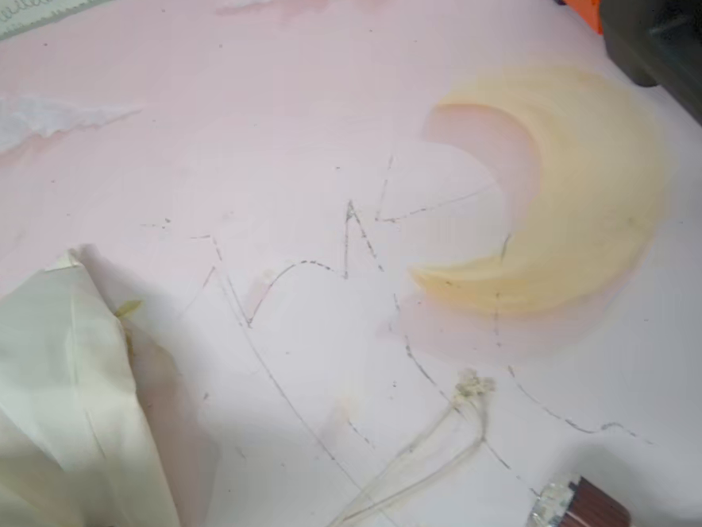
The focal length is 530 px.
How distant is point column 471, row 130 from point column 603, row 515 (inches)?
My estimate is 8.3 inches.
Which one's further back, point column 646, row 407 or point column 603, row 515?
Point column 646, row 407.
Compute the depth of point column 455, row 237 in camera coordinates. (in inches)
About 12.4 inches.
